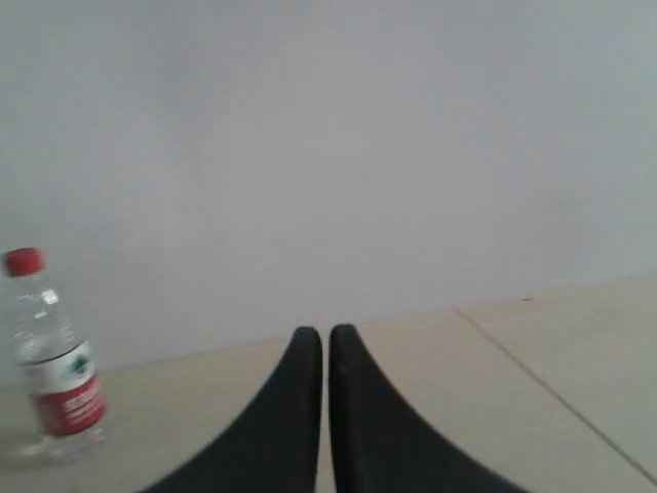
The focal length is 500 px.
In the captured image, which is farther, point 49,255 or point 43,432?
point 49,255

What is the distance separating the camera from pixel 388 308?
77.4 centimetres

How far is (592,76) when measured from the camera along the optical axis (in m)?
0.72

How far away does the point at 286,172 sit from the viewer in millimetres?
660

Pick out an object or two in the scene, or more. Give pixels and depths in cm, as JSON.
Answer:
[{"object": "bottle", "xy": [58, 386], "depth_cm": 50.9}]

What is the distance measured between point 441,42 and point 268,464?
663mm

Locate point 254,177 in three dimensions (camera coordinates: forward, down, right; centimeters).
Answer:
(65.3, -6.2, -9.4)

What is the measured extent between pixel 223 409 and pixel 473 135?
0.49m

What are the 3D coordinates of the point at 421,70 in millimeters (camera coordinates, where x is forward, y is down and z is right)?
(658, -201, 122)

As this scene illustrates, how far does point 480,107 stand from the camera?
0.70 meters

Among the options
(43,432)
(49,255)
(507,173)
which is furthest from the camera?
(507,173)

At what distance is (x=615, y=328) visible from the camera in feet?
2.38

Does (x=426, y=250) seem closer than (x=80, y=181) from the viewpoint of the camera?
No

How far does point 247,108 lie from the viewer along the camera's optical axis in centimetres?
62.1

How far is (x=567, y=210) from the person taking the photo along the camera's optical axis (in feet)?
2.60

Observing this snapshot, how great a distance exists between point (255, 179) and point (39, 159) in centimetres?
25.0

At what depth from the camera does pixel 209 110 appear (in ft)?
2.01

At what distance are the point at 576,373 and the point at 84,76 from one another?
682 millimetres
